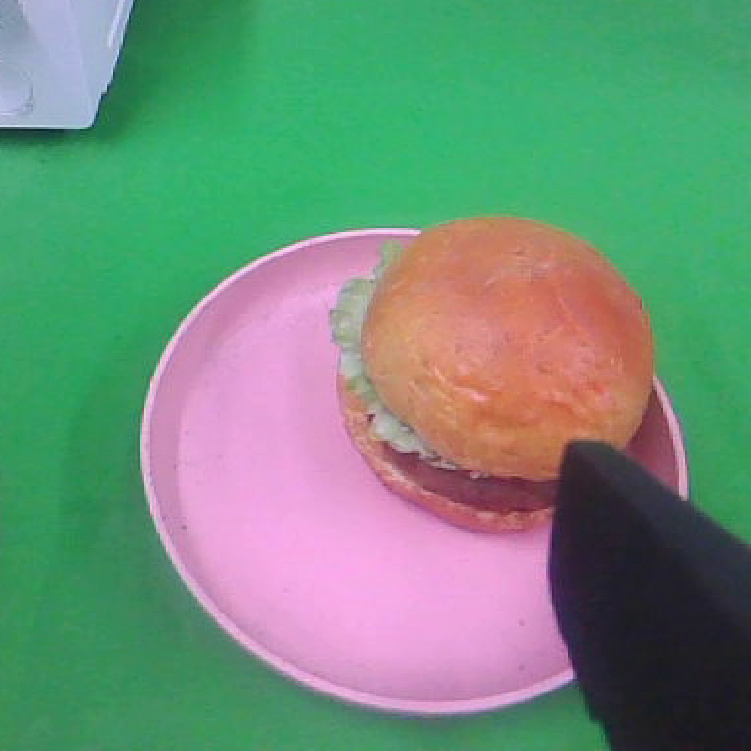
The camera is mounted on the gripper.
The pink plate at column 244, row 478: nearer than 17 in to the end effector's fingertips?

yep

fingertips—the burger at column 502, row 367 distance?

8 in

